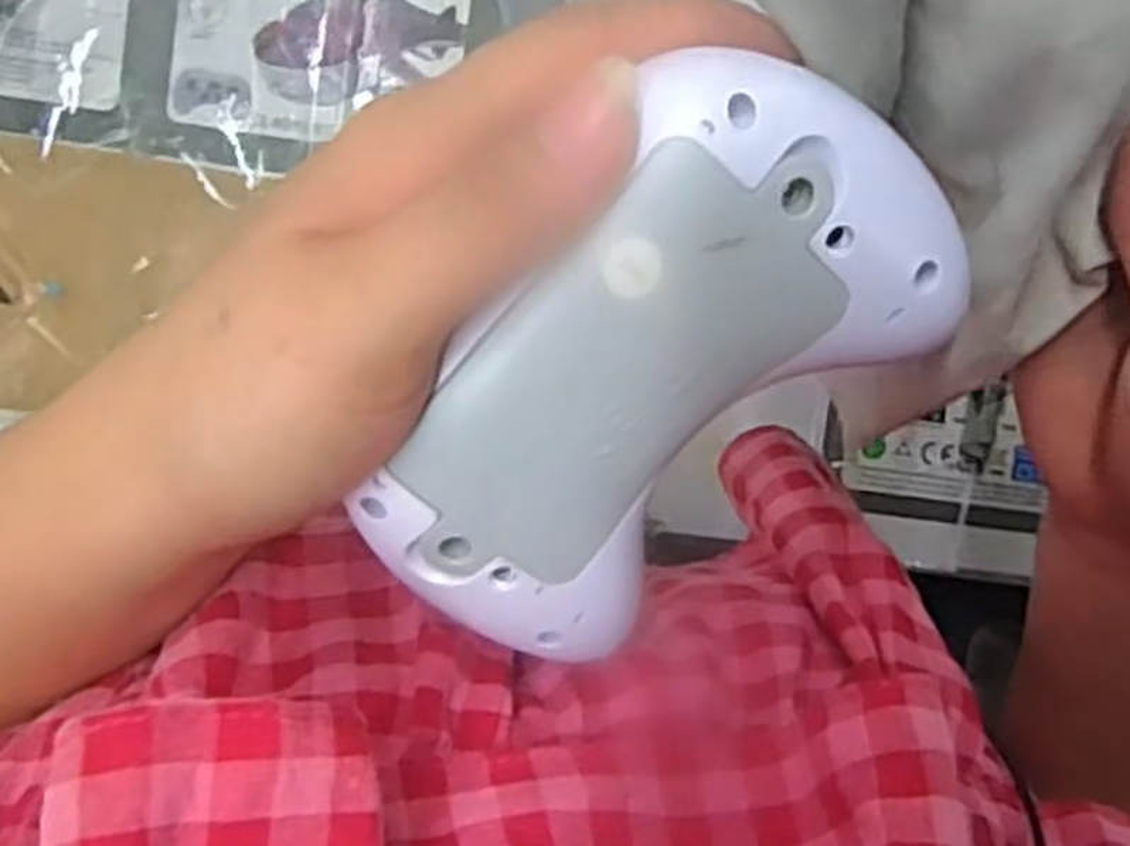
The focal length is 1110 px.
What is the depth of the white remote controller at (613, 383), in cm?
19.4
